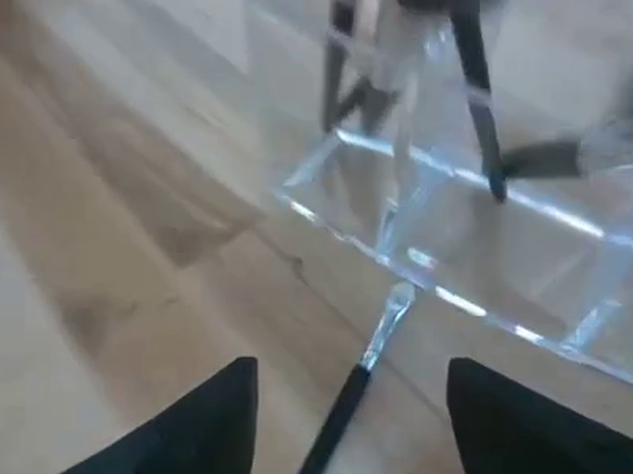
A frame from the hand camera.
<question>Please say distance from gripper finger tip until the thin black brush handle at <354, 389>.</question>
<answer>Around 49 mm to the thin black brush handle at <354, 389>.</answer>
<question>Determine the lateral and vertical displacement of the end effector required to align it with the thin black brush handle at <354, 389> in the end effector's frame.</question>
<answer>The sideways and vertical offset from the gripper's axis to the thin black brush handle at <354, 389> is 5 mm to the right and 29 mm down.</answer>
